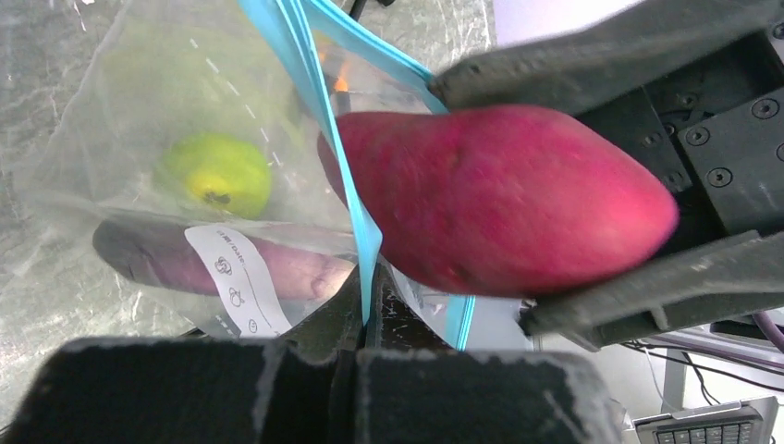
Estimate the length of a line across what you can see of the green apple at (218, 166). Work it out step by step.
Real size ≈ 5.1 cm
Edge pixels: (205, 204), (230, 135)
Size in pixels = √((230 - 205)² + (204 - 135)²) = 73 px
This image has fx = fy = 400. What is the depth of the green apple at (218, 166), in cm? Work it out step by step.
Distance = focal length · real size / size in pixels = 400 · 5.1 / 73 = 27.9 cm
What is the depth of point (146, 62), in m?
0.286
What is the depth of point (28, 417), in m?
0.030
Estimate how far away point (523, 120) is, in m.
0.099
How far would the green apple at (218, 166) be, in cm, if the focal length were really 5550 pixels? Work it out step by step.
Distance = focal length · real size / size in pixels = 5550 · 5.1 / 73 = 387.7 cm
